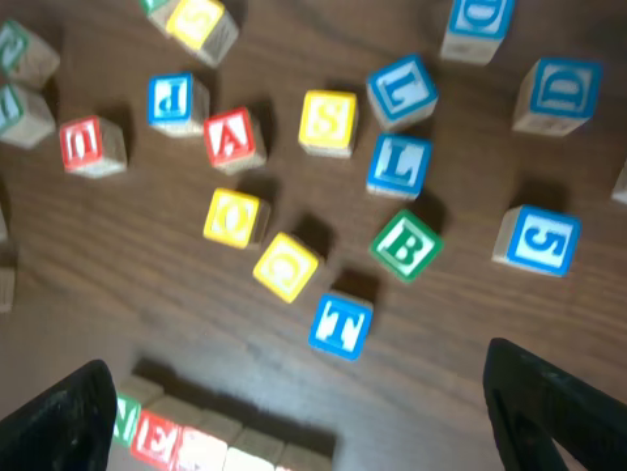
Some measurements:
Prompt: Suppose you trimmed away the right half of the picture. Would most of the blue-rimmed cube at 558,92 remain?
Response: No

Prompt: Turning the camera which way, right or left, would succeed in moving the blue-rimmed cube at 558,92 toward the centre of the frame?
Response: Right

